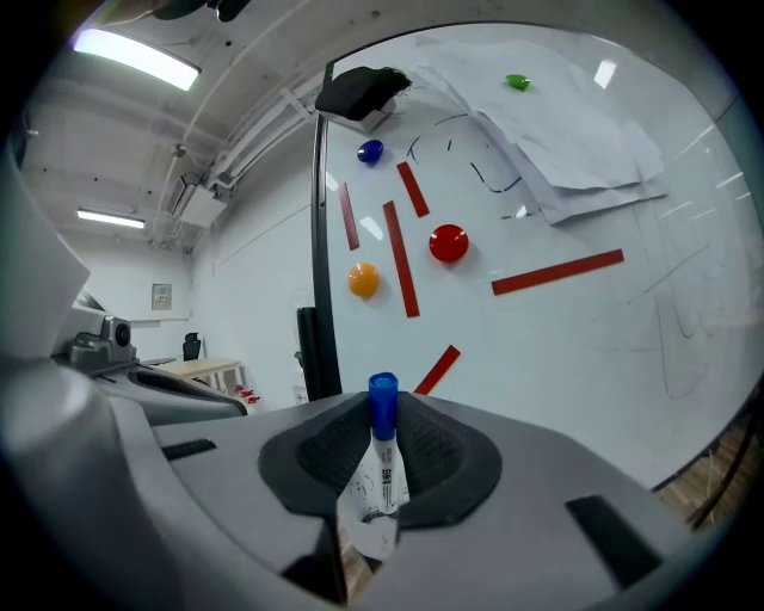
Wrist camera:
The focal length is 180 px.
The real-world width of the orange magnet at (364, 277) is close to 2.7 centimetres.
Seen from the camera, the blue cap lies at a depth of 10.1 centimetres.
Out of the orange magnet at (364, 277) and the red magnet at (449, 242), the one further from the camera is the orange magnet.
